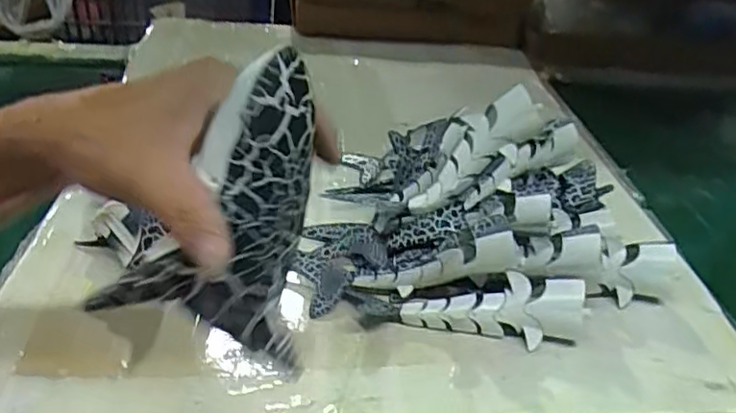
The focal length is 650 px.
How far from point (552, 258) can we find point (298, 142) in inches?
11.83

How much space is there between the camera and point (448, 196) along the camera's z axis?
58.0 centimetres

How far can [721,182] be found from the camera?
2.631 feet

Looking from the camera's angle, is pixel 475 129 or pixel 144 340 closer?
pixel 144 340

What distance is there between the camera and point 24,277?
565mm

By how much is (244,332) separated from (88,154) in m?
0.12

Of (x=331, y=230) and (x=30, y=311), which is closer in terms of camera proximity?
(x=30, y=311)

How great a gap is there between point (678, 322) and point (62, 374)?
0.49m

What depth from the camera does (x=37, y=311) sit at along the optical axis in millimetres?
518

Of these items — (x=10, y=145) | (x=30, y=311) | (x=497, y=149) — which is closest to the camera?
(x=10, y=145)

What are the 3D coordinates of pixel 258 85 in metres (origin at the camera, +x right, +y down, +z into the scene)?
(-0.049, -0.054, 0.287)

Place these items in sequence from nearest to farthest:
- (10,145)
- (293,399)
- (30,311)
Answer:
(10,145), (293,399), (30,311)

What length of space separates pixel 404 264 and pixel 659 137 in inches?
30.95

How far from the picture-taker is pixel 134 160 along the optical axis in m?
0.32

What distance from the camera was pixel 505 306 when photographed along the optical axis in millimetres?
520

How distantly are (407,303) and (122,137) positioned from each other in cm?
27.8

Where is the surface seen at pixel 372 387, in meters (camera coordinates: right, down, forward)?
(0.003, 0.132, 0.470)

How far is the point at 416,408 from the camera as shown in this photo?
459 mm

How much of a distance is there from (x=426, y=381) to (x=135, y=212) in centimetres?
26.8

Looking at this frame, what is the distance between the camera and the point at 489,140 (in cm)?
57.8

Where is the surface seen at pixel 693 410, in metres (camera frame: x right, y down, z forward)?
(0.240, 0.151, 0.477)

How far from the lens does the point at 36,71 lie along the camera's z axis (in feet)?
3.32

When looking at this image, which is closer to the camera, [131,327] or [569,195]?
[131,327]
